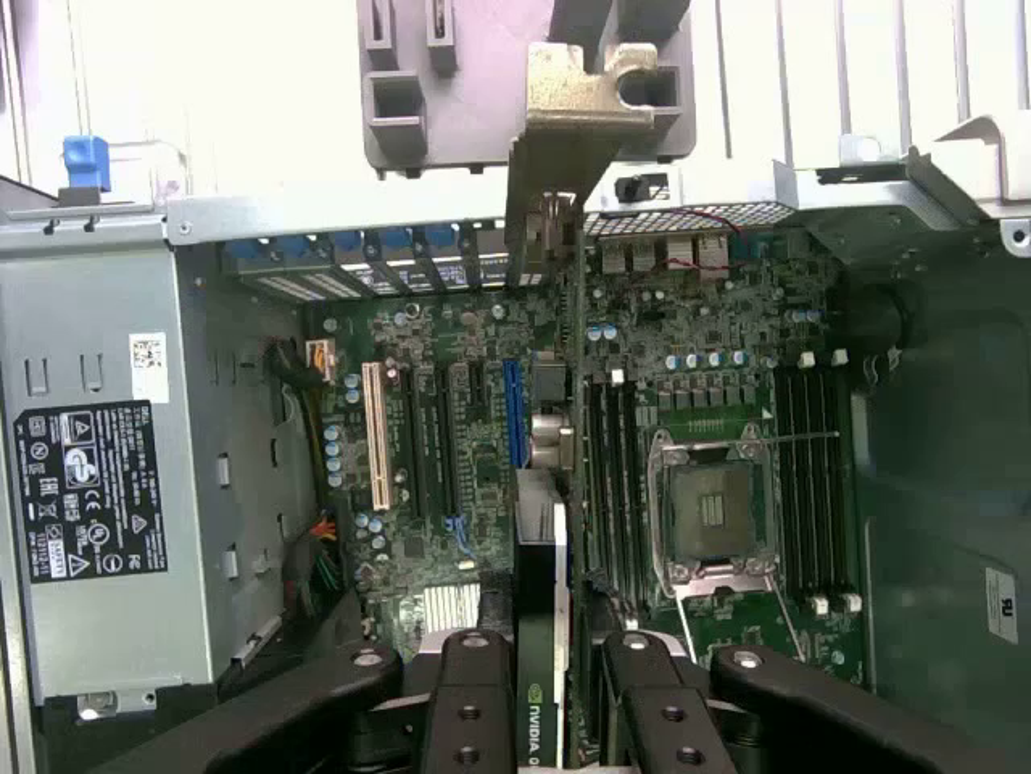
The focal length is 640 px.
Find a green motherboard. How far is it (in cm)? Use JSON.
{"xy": [467, 468], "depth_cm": 38.2}
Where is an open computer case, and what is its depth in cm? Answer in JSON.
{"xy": [951, 321], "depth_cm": 30.2}
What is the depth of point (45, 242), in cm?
22.8
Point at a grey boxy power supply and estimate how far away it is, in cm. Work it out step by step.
Location: (113, 486)
Edge pixels: (153, 216), (161, 687)
Span in pixels = √((161 - 153)² + (687 - 216)²) = 471 px
True span ≈ 17.4 cm
Distance = focal length × true span / span in pixels = 640 × 17.4 / 471 = 23.6 cm
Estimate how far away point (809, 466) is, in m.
0.387
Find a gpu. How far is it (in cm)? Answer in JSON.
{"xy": [556, 563], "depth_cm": 13.1}
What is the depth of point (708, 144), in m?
0.372
